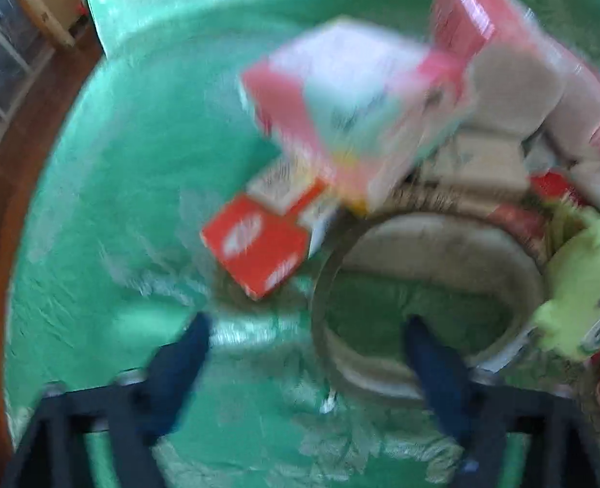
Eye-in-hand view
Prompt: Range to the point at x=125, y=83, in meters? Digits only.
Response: 0.252

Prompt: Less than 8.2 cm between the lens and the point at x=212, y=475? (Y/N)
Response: N

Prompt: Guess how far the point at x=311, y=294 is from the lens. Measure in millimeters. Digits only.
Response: 146

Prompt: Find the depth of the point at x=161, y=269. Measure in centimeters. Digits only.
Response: 16.3

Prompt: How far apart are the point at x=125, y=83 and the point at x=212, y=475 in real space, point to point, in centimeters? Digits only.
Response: 35.5

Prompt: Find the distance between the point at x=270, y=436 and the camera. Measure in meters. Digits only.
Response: 0.125

